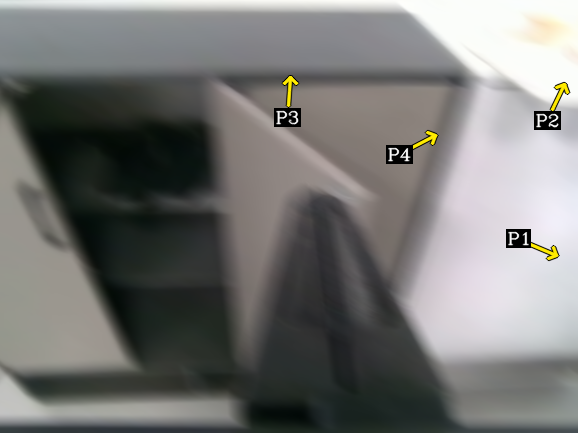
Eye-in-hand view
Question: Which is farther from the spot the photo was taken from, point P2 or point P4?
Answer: That would be point P4.

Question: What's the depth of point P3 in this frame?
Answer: The depth is 14.0 inches.

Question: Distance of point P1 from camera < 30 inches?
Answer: Yes

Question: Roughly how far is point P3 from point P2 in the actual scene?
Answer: I'd say 9.2 inches.

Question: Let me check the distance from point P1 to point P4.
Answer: Around 12.0 inches, point to point.

